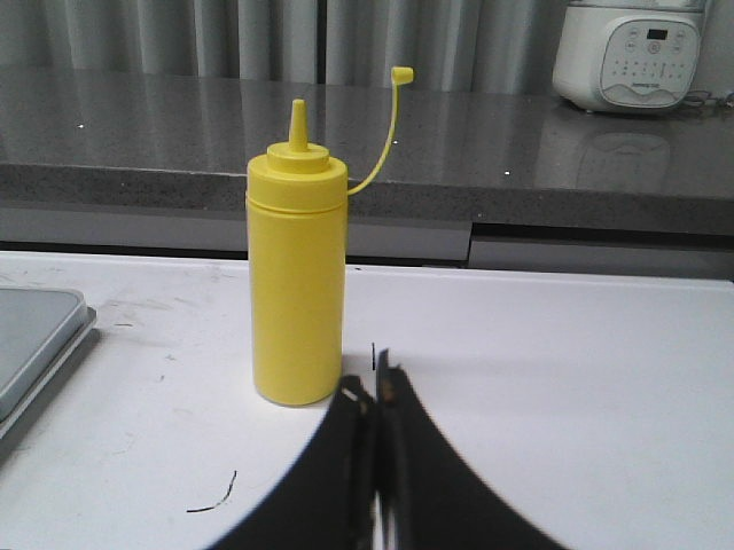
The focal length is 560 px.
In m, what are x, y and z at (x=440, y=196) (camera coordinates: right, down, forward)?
(0.078, -0.066, 0.569)

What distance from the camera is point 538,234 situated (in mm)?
613

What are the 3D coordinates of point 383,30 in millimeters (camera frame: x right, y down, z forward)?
(39, -449, 1100)

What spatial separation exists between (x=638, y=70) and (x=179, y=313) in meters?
0.803

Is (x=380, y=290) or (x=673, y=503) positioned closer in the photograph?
(x=673, y=503)

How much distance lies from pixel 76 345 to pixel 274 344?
15.9 cm

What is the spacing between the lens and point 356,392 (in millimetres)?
106

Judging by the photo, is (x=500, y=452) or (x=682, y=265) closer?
(x=500, y=452)

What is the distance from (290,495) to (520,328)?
1.515 feet

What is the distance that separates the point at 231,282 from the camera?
556 mm

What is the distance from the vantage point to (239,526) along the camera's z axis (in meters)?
0.066

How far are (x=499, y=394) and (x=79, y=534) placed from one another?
0.281m

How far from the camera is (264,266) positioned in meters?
0.349

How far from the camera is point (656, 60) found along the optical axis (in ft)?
2.949

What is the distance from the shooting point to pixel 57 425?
1.203 ft

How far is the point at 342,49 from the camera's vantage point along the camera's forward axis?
1.103 m

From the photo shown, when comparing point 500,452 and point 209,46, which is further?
point 209,46

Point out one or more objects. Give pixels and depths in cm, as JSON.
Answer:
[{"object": "seasoning bottle", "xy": [297, 281], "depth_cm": 34.9}, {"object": "white appliance", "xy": [631, 52], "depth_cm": 89.4}]
